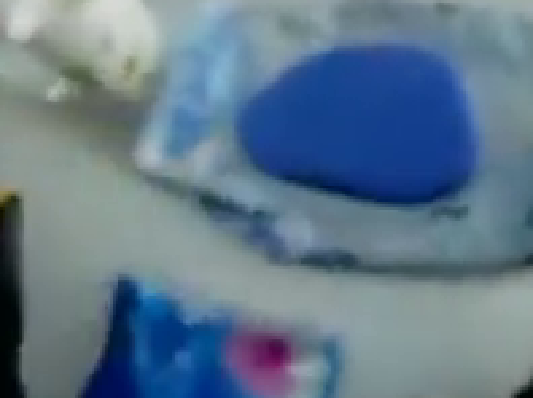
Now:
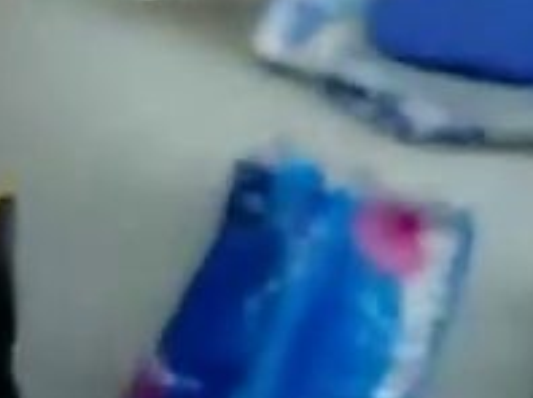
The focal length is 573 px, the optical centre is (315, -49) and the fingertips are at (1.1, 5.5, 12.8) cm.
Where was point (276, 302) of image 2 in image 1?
out of view
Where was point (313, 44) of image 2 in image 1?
[190, 157]
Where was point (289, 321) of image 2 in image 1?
out of view
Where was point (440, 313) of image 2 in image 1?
out of view
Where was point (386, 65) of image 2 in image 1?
[261, 180]
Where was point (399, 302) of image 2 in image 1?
out of view
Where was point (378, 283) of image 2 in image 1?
out of view
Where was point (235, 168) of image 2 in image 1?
[119, 284]
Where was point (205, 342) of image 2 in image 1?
out of view
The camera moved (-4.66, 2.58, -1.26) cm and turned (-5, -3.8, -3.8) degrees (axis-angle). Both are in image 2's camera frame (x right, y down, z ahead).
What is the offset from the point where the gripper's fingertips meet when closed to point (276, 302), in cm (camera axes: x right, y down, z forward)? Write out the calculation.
In image 1: out of view, so can't triangulate
Depth by eye ≈ 16.5 cm
Right of the camera ≈ -1.3 cm
Down from the camera ≈ 11.7 cm
Offset = (right, down, depth) − fingertips = (-1.3, 11.7, 16.5) − (1.1, 5.5, 12.8) = (-2.4, 6.2, 3.7) cm
Between the fingers? no
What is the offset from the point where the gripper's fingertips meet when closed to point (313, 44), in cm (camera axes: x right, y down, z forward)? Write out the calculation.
In image 1: (190, 157)
Lens distortion: too large to triangulate
Depth by eye ≈ 28.0 cm
Right of the camera = (x − centre x) × depth ÷ focal length = (313 − 315) × 28.0 ÷ 573 = -0.1 cm
Down from the camera = (y − centre y) × depth ÷ focal length = (44 − (-49)) × 28.0 ÷ 573 = 4.5 cm
Offset = (right, down, depth) − fingertips = (-0.1, 4.5, 28.0) − (1.1, 5.5, 12.8) = (-1.2, -1.0, 15.2) cm
Between the fingers? no
